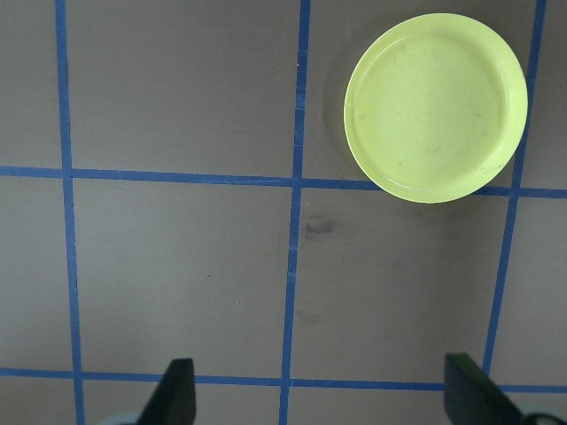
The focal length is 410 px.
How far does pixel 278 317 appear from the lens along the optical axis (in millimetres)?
474

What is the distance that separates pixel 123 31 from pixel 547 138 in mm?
457

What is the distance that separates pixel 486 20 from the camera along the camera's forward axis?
1.362 feet

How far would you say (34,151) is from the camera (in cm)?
43.3

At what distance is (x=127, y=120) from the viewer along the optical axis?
0.43m

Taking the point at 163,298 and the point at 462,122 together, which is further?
the point at 163,298

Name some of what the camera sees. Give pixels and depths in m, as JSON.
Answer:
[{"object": "yellow plate", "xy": [437, 106], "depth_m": 0.429}]

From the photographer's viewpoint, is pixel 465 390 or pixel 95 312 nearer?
pixel 465 390

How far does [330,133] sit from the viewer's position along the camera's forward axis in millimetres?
434

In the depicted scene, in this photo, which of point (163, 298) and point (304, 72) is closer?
point (304, 72)

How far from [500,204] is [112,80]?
0.43 meters

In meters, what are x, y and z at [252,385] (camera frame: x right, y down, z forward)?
(-0.042, 0.208, 0.491)

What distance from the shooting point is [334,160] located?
0.44m

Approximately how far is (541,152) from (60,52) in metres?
0.52

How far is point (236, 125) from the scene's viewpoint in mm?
431

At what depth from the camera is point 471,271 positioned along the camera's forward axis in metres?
0.47

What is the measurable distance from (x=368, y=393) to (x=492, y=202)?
26.8cm

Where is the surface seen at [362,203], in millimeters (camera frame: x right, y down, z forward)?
(83, -10, 450)
